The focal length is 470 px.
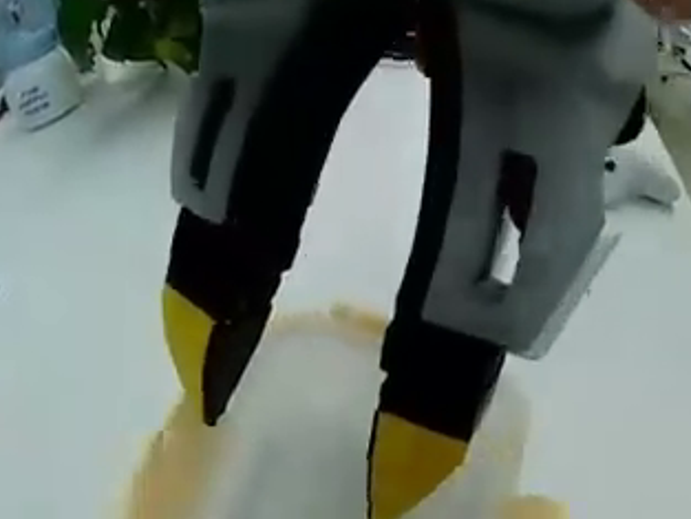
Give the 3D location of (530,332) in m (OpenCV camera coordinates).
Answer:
(0.032, 0.012, 0.076)

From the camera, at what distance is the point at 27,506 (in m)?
0.19

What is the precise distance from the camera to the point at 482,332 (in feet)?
0.26

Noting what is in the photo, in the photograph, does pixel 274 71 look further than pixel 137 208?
No

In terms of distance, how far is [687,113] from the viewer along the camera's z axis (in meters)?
2.54

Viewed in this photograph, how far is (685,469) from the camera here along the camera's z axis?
7.69 inches

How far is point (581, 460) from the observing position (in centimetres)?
20.6

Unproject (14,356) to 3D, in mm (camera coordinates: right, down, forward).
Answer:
(-235, 51, 263)

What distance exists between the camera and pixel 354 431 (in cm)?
22.4

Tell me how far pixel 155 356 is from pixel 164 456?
6.5 cm

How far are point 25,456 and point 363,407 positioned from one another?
206 mm

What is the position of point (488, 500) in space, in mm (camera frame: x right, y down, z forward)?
(68, 114, 195)

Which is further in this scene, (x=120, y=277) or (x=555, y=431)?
(x=120, y=277)

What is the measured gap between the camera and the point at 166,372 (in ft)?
0.82

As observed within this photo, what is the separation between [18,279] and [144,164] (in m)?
0.16

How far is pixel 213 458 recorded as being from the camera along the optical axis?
0.21 m

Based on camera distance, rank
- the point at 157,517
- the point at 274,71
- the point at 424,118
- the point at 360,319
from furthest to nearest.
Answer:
the point at 424,118 > the point at 360,319 > the point at 157,517 > the point at 274,71

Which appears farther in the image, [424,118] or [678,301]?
[424,118]

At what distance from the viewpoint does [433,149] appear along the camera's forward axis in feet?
0.27

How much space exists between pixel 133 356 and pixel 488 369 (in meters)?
0.24

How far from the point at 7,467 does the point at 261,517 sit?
0.17 meters

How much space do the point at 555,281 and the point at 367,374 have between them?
0.617 ft

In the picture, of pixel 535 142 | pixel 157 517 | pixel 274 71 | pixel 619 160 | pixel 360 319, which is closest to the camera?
pixel 535 142
